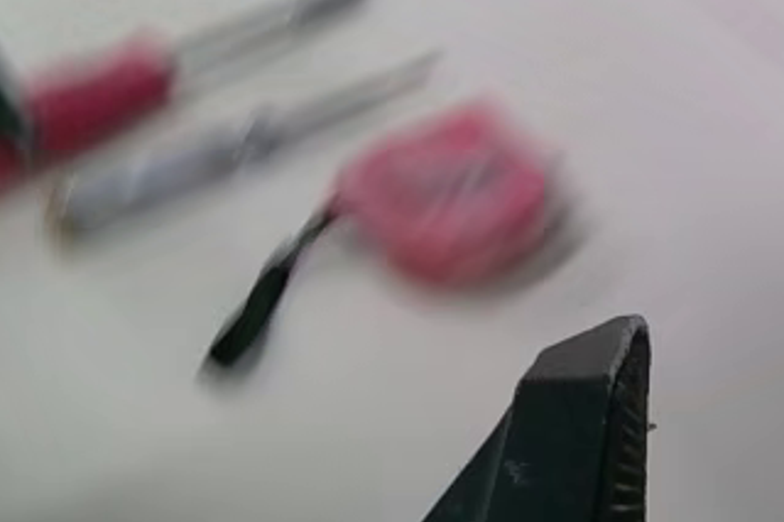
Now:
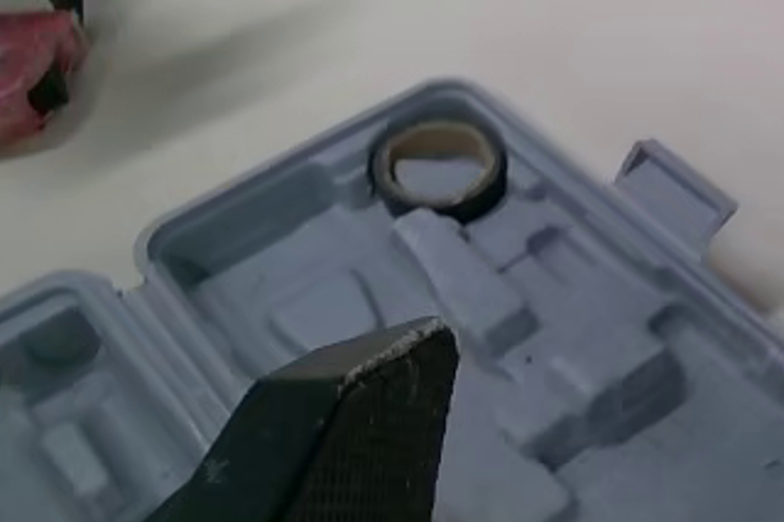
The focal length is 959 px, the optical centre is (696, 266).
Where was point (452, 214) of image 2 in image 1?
out of view
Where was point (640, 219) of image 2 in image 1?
out of view
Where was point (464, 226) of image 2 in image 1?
out of view
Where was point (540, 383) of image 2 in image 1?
out of view
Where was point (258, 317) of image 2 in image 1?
out of view
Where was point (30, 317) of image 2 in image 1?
out of view
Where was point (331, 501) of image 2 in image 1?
on the gripper
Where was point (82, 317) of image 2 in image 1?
out of view
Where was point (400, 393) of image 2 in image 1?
on the gripper
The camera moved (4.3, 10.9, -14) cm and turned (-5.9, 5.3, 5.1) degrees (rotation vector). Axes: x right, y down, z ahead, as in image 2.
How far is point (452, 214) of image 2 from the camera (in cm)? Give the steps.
In image 1: out of view, so can't triangulate
Depth by eye ~ 30.6 cm
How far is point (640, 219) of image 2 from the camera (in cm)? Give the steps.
In image 1: out of view, so can't triangulate
Depth by eye ~ 29.2 cm
